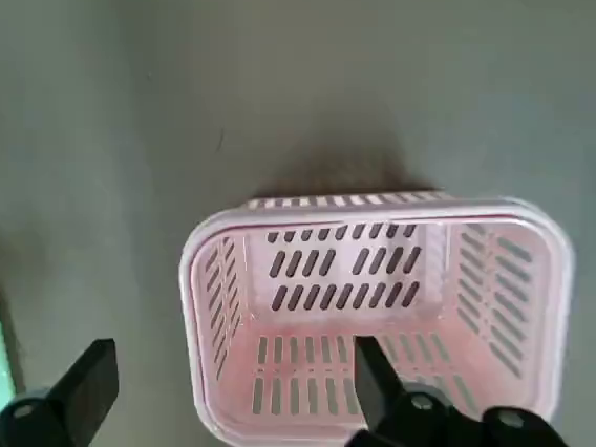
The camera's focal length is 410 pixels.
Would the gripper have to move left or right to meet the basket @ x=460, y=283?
right
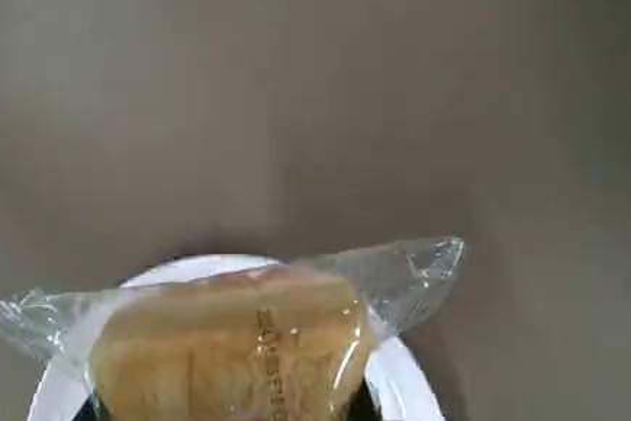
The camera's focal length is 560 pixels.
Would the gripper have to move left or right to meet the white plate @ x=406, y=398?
right
